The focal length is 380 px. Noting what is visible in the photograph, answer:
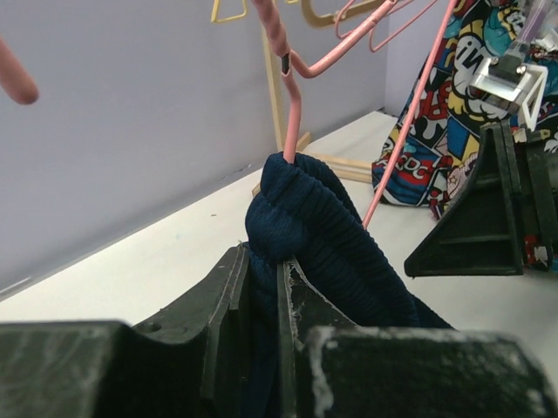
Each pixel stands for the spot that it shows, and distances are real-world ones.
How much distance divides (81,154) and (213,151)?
266 millimetres

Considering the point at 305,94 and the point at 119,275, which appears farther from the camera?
the point at 305,94

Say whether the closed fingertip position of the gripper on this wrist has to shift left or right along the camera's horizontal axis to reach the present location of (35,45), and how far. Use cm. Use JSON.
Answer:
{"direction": "left", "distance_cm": 35.4}

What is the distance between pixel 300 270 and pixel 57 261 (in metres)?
0.743

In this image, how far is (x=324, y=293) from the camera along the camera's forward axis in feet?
0.452

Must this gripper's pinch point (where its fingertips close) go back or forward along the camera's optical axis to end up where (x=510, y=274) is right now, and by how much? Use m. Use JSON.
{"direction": "forward", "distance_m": 0.101}

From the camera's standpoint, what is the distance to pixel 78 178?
683mm

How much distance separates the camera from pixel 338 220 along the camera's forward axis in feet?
0.441

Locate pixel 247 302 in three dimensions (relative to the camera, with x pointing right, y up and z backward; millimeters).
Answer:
(-8, -22, -90)

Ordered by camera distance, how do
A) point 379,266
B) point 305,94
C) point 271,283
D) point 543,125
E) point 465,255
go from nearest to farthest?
point 271,283 < point 379,266 < point 465,255 < point 543,125 < point 305,94

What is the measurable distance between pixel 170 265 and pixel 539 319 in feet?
1.891

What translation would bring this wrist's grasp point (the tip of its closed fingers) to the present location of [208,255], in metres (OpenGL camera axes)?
(-0.122, -0.066, -0.535)

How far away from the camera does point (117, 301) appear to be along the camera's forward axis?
62.4cm

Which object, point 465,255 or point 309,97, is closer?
point 465,255

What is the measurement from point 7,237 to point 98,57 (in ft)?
1.152

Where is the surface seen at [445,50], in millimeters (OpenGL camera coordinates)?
(295, 281, -672)

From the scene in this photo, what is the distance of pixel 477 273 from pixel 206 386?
25.5 centimetres

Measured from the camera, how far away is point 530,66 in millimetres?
266

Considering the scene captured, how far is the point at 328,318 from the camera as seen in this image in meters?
0.080

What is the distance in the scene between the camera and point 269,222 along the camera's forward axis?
12.7cm

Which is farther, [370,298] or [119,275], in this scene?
[119,275]

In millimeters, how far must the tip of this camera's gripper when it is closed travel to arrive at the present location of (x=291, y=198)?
32

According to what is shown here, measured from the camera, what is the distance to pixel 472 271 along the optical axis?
0.264 metres

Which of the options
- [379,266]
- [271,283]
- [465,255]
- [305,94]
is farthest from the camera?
[305,94]

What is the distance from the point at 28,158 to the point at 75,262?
0.213 metres

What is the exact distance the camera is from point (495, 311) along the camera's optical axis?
52.7cm

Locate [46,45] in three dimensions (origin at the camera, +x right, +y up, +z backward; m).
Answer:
(-0.348, 0.244, -0.561)
